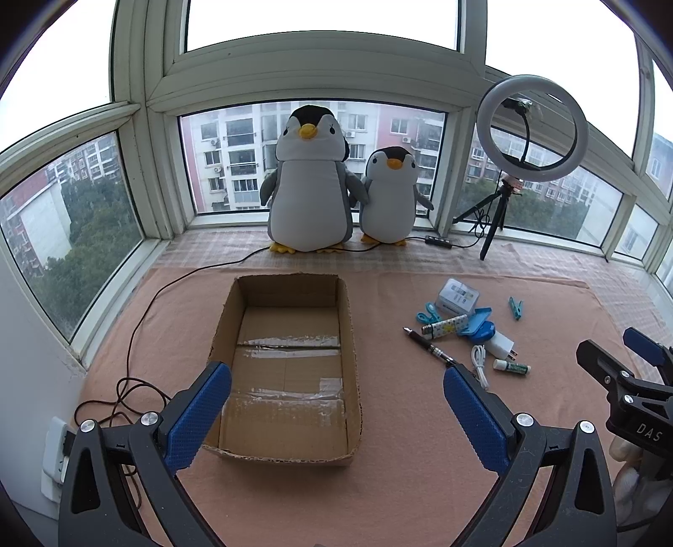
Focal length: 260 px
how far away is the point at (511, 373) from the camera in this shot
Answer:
Somewhere near 332 millimetres.
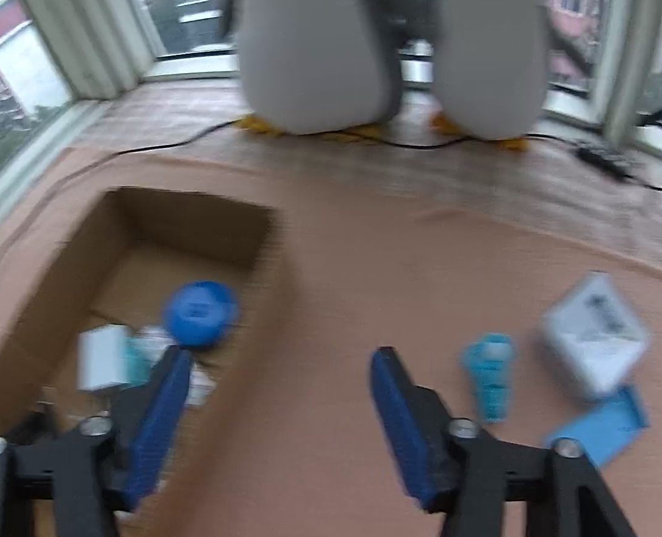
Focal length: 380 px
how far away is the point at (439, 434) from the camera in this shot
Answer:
Somewhere near 79 millimetres.
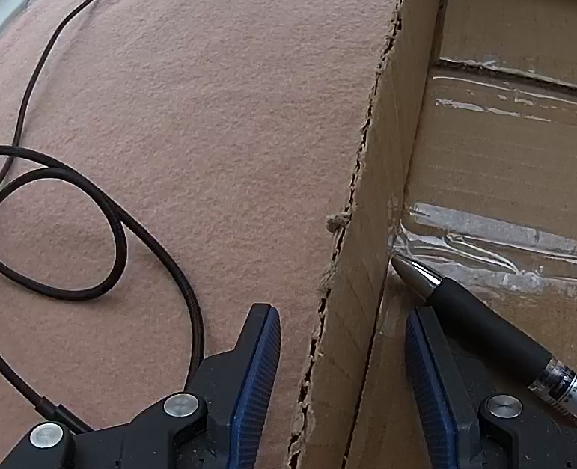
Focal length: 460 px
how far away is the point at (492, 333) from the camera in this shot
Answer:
Somewhere near 116 millimetres.
